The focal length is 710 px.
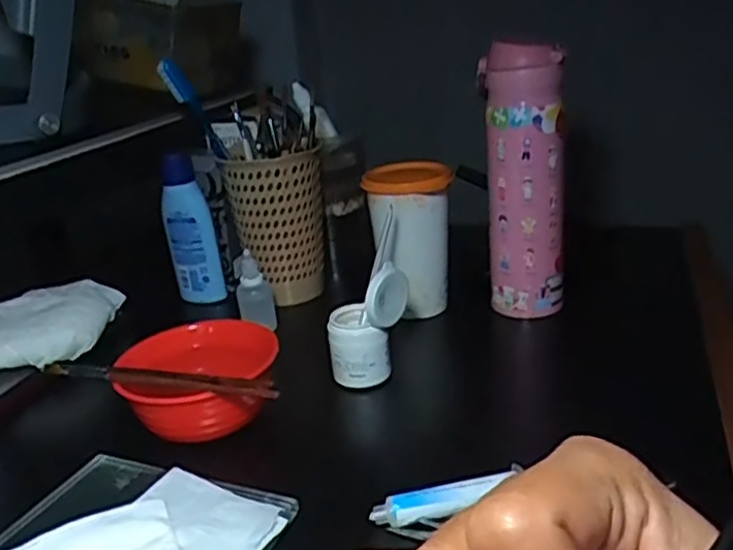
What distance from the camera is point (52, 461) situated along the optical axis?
571 millimetres

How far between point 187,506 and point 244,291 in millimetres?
241

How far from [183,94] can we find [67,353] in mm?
230

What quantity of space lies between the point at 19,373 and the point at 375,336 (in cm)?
29.5

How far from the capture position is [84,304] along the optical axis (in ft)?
1.976

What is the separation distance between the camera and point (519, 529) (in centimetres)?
15.1

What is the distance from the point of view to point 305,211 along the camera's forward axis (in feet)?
2.119

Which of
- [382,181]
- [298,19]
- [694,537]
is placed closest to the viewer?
[694,537]

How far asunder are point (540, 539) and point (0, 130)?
0.530 meters

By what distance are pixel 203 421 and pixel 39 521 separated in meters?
0.108

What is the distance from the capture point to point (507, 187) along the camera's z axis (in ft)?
1.842

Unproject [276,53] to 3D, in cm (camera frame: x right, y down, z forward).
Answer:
(-14.1, -34.7, 110.9)

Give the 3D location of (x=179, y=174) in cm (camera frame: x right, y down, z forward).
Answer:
(-17.1, -9.2, 65.0)

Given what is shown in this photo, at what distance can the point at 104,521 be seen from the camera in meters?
0.378

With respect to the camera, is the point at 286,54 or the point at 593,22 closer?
the point at 593,22

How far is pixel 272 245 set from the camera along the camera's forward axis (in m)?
0.646

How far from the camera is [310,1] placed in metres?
1.066

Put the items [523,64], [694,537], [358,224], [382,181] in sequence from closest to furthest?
[694,537], [523,64], [382,181], [358,224]

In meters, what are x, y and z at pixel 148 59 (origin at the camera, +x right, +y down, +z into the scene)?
(-0.212, -0.210, 0.691)

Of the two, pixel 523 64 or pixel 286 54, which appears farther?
pixel 286 54

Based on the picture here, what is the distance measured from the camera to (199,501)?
1.318 ft

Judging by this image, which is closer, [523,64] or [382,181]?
[523,64]

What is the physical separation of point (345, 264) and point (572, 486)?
1.941ft
